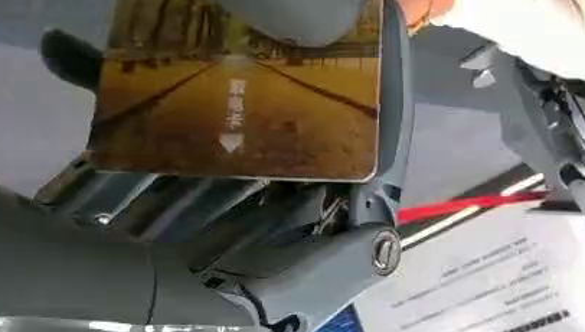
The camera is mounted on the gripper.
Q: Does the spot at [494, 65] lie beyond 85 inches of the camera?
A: yes
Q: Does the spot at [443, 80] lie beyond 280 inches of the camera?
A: no
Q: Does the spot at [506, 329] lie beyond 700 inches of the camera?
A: no
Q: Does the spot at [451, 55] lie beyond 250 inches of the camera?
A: no
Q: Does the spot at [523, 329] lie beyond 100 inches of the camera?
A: yes
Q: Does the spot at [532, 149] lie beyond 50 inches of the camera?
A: yes
